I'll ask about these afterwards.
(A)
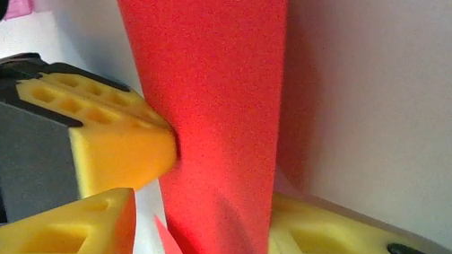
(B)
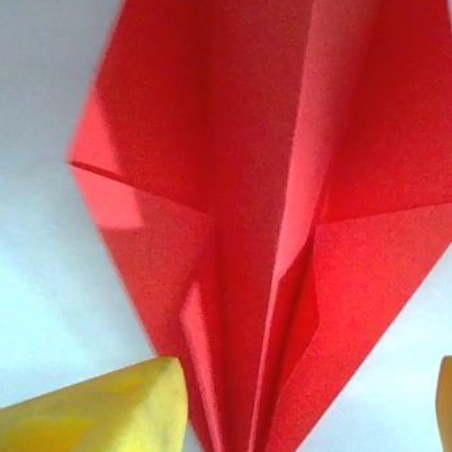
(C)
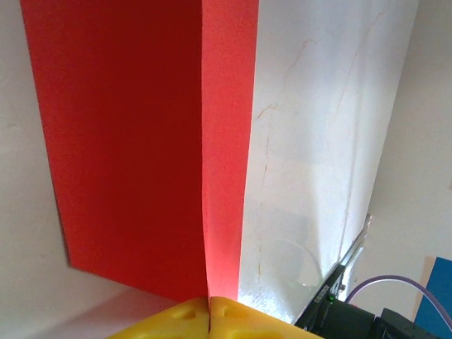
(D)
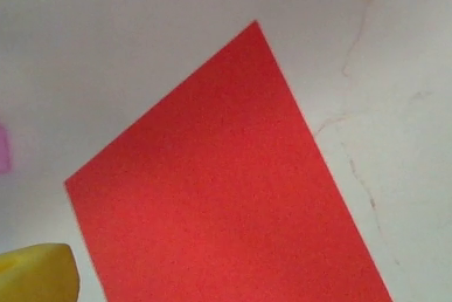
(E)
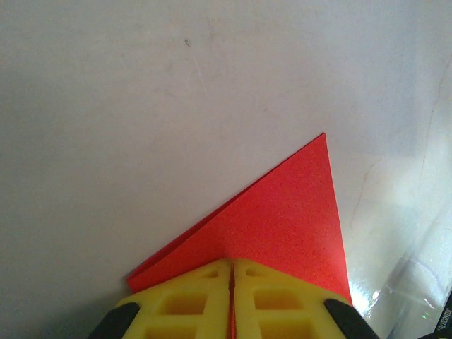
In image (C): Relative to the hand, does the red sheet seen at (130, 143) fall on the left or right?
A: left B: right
A
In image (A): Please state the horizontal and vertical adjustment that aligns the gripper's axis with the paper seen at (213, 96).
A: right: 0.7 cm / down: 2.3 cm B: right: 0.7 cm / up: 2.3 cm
B
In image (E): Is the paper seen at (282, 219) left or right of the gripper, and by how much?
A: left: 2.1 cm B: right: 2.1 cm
B
